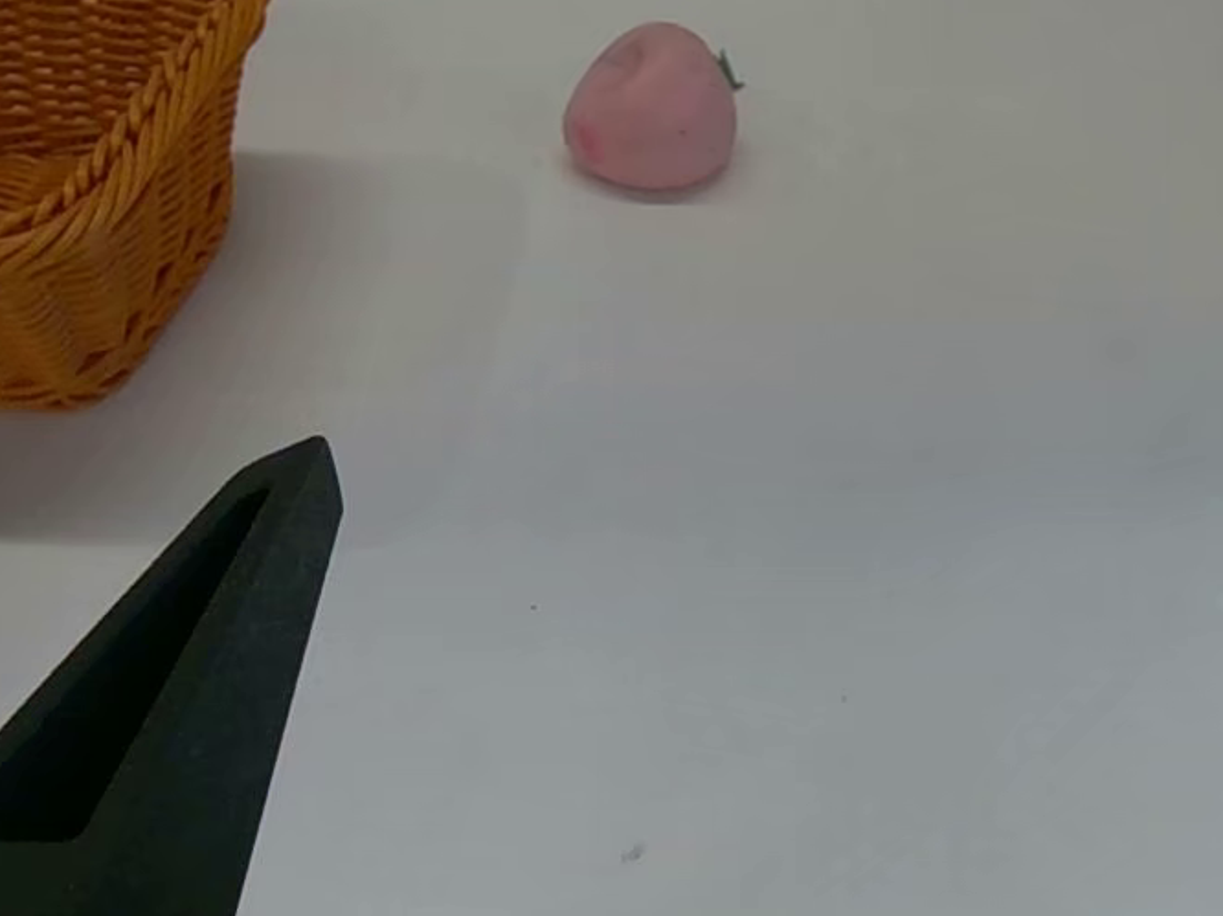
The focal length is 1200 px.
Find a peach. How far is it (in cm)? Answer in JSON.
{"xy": [650, 105], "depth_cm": 39.4}
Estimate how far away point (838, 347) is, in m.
0.362
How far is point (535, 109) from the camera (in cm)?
44.4
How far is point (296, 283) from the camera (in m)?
0.370
